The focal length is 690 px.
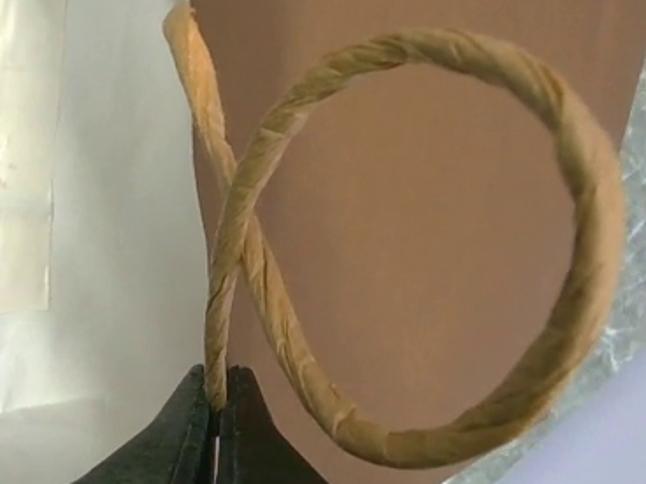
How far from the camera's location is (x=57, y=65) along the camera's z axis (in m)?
0.231

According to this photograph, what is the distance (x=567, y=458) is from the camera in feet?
1.862

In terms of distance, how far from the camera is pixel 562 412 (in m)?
0.554

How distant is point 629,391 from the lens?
606 millimetres

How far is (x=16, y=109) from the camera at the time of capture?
23.2 cm

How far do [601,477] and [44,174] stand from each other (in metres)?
0.496

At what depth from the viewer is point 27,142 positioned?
234 millimetres

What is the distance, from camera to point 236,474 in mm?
85

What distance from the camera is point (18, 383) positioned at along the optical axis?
24.3 cm

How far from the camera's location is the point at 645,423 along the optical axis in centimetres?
58.5

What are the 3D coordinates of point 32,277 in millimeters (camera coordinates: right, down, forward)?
(-105, 13, 239)

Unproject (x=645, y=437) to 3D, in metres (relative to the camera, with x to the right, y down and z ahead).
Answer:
(0.258, 0.158, 0.574)

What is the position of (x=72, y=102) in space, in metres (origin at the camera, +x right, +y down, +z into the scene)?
(-0.086, -0.048, 0.234)
